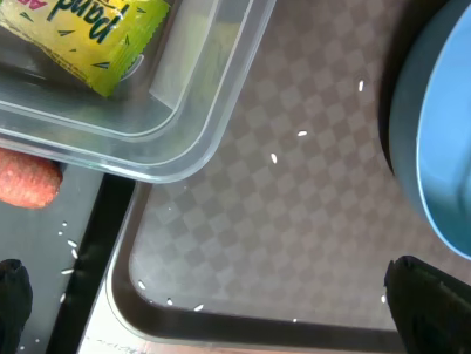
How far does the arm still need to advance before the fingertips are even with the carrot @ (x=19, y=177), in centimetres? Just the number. 7.8
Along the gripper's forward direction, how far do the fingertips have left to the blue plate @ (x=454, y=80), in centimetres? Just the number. 19.0
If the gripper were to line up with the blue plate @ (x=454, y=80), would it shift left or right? right
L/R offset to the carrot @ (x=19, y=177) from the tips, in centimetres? 8.5 left
